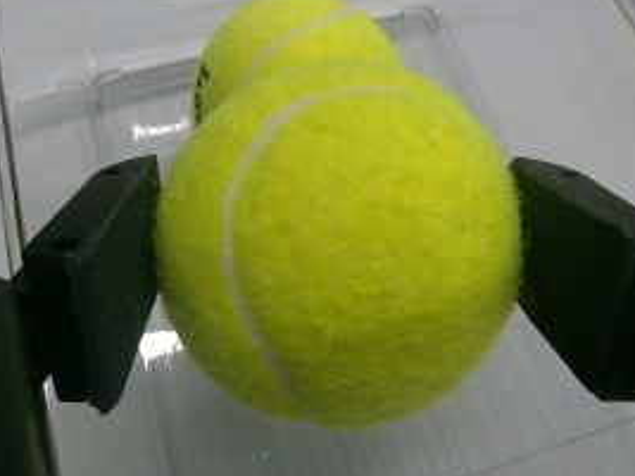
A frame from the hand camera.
Q1. How far back from the lens is the spot at pixel (593, 232)?
A) 3.4 inches
B) 2.3 inches
C) 4.8 inches
A1. A

Q2. Can you tell how far the spot at pixel (462, 241) is from the camera?
A) 1.6 inches
B) 0.8 inches
C) 3.3 inches
A2. C

Q3. I want to know how far the spot at pixel (317, 148) is from the camera.
A) 1.6 inches
B) 3.2 inches
C) 6.7 inches
A3. B

Q4. The spot at pixel (260, 220) is how far from the camera?
A) 3.2 inches
B) 10.9 inches
C) 20.1 inches
D) 5.9 inches
A4. A

Q5. Work out how far the spot at pixel (595, 346) is from the camera's viewpoint.
A) 3.4 inches
B) 6.2 inches
C) 11.3 inches
D) 20.8 inches
A5. A

Q6. Between the spot at pixel (469, 360) and the spot at pixel (227, 401), which is nearer the lens?
A) the spot at pixel (227, 401)
B) the spot at pixel (469, 360)
A6. B

Q7. Now find how far the spot at pixel (593, 232) is from the spot at pixel (317, 148).
A) 4.0 inches
B) 8.5 inches
C) 1.9 inches
A7. C

